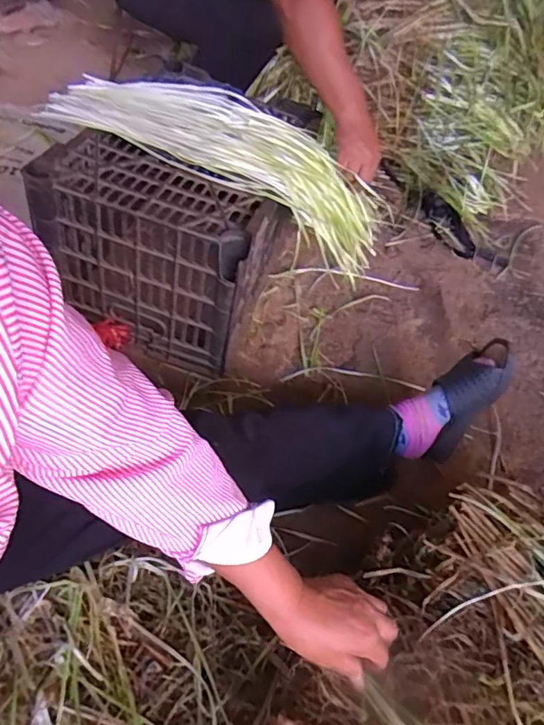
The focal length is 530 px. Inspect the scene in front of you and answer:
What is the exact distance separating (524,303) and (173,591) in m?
0.94

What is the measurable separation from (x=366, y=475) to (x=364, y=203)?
0.48 m

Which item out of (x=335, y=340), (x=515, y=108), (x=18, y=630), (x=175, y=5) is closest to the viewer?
(x=18, y=630)

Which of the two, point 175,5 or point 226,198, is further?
point 175,5

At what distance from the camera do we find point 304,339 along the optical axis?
1015mm

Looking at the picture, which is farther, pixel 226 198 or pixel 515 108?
pixel 515 108

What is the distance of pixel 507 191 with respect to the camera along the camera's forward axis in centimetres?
135.2

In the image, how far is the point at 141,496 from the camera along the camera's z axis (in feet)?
1.31

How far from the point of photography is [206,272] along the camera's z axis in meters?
0.77

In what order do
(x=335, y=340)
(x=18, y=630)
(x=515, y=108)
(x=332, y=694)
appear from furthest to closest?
(x=515, y=108)
(x=335, y=340)
(x=18, y=630)
(x=332, y=694)

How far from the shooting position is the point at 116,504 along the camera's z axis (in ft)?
1.30

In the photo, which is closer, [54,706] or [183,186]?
[54,706]

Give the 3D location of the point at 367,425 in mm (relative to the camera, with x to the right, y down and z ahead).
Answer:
(138, 91, 772)

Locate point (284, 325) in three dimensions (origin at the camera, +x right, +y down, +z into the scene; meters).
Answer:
(0.023, -0.072, 1.032)

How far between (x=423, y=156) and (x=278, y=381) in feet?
2.53

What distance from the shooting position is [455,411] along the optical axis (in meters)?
0.78

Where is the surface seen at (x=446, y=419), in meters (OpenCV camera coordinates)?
(0.261, 0.086, 0.799)

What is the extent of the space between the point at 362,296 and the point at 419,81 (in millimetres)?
546

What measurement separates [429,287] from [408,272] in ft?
0.21

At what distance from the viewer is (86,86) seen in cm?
88.1

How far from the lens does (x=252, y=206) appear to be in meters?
0.80

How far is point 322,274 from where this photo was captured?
1.14m

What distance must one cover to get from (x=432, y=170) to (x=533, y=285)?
0.38 metres
